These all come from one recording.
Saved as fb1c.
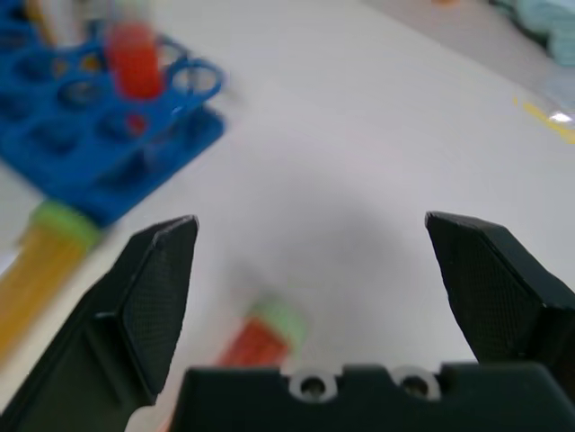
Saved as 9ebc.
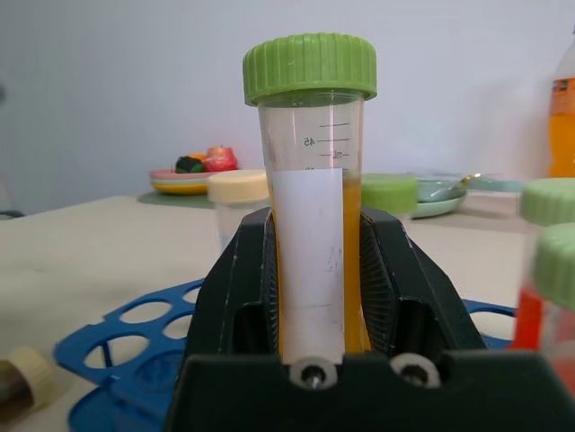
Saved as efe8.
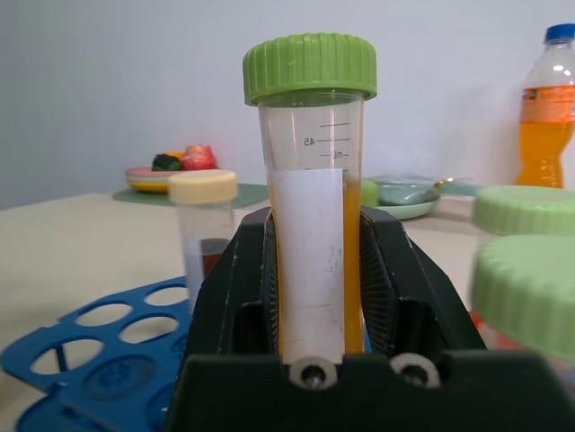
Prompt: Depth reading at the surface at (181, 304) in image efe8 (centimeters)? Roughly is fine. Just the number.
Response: 20

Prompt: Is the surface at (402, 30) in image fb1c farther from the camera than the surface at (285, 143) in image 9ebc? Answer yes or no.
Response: yes

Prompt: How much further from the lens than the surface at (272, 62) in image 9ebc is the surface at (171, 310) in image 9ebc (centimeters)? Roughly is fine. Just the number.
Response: 12

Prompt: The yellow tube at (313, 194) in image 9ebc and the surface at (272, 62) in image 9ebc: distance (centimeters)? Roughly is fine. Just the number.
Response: 3

